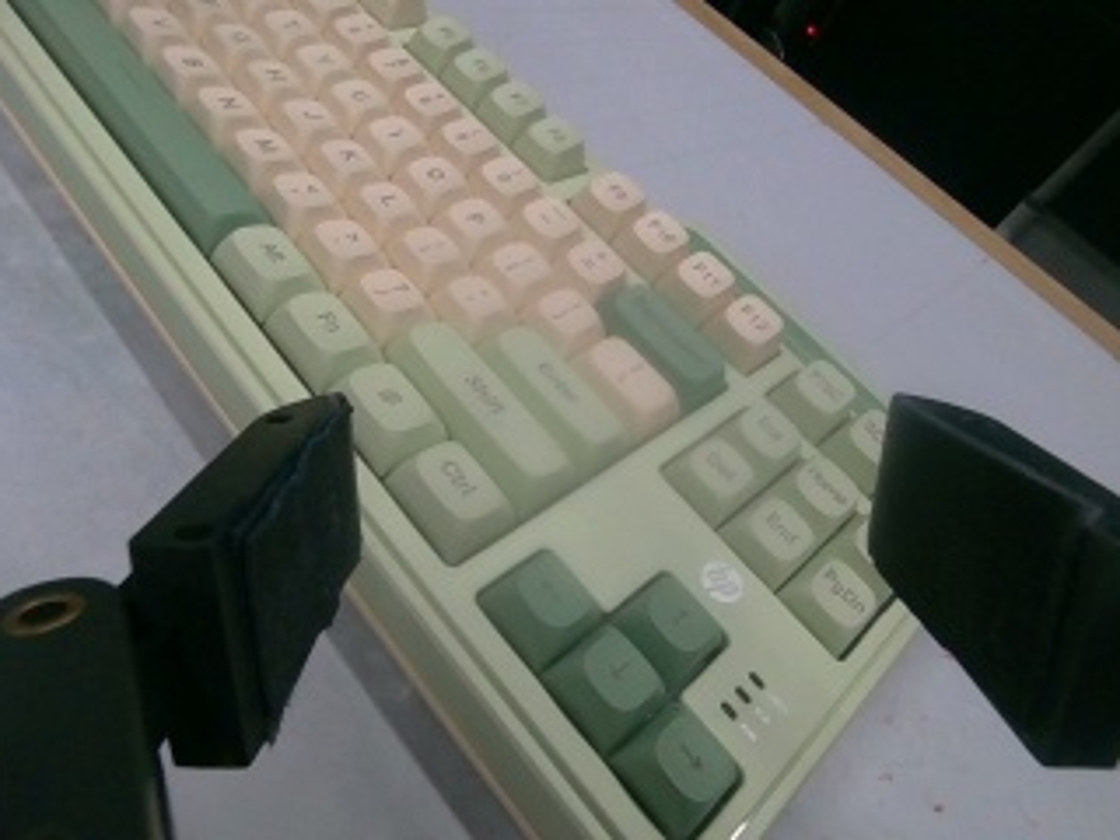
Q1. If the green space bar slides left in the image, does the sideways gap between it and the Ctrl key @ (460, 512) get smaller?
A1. no

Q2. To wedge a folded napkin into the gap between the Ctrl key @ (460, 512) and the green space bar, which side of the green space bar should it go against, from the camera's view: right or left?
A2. right

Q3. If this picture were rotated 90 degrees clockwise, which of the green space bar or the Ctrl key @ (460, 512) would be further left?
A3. the Ctrl key

